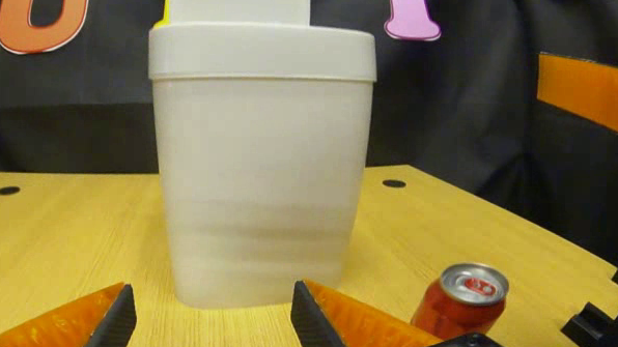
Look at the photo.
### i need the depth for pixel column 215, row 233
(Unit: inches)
10 in

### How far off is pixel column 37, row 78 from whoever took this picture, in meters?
0.52 m

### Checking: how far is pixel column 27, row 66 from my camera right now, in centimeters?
51 cm

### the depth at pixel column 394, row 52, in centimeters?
73 cm

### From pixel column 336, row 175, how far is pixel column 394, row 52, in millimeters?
594 mm

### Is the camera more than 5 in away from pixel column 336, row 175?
yes

